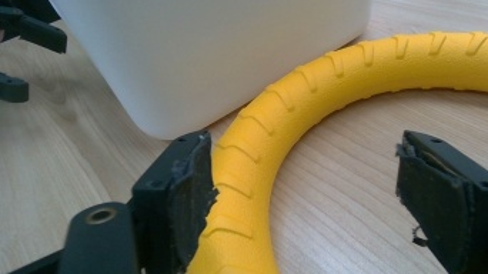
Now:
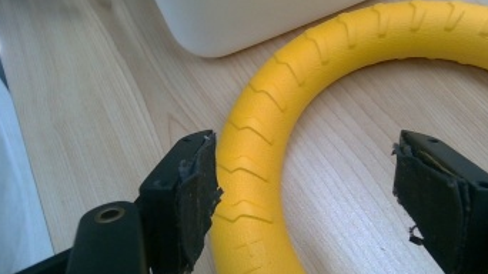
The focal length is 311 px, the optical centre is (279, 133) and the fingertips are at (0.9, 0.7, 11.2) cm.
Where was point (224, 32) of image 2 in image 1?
[186, 106]
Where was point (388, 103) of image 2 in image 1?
[368, 140]
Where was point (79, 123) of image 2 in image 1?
[33, 239]
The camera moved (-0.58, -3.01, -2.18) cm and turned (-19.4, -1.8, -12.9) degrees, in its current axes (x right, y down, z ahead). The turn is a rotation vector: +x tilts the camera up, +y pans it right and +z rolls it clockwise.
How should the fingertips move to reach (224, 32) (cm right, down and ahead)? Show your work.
Same point in image 1: (186, 106)
Lens distortion: small
Corrected for the turn = (186, 106) rotated by (19.4, 1.8, 12.9) degrees = (209, -28)
Disparity in y = -28 − 32 = -60 px
Pixels from centre = -28 − 133 = -161 px
Depth = (focal length × move down − pixels from centre × move ahead) / disparity = (311 × (-3.01) − (-161) × (-2.18)) / (-60) = (-936.11 − 350.98) / (-60) = -1287.09 / (-60) = 21.5 cm
Right of the camera = (x − centre x) × depth / focal length = (224 − 279) × 21.5 / 311 = -3.8 cm
Down from the camera = (y − centre y) × depth / focal length = (32 − 133) × 21.5 / 311 = -7.0 cm
Offset = (right, down, depth) − fingertips = (-3.8, -7.0, 21.5) − (0.9, 0.7, 11.2) = (-4.7, -7.7, 10.3) cm
If I closed now, would that point be between the fingertips? no
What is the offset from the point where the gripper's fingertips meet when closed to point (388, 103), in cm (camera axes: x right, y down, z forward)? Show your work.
Same point in image 1: (368, 140)
Lens distortion: small
Corrected for the turn = (368, 140) rotated by (19.4, 1.8, 12.9) degrees = (391, 54)
Disparity in y = 54 − 103 = -49 px
Pixels from centre = 54 − 133 = -79 px
Depth = (focal length × move down − pixels from centre × move ahead) / disparity = (311 × (-3.01) − (-79) × (-2.18)) / (-49) = (-936.11 − 172.22) / (-49) = -1108.33 / (-49) = 22.6 cm
Right of the camera = (x − centre x) × depth / focal length = (388 − 279) × 22.6 / 311 = 7.9 cm
Down from the camera = (y − centre y) × depth / focal length = (103 − 133) × 22.6 / 311 = -2.2 cm
Offset = (right, down, depth) − fingertips = (7.9, -2.2, 22.6) − (0.9, 0.7, 11.2) = (7.0, -2.9, 11.4) cm
If I closed now, would that point be between the fingertips? no
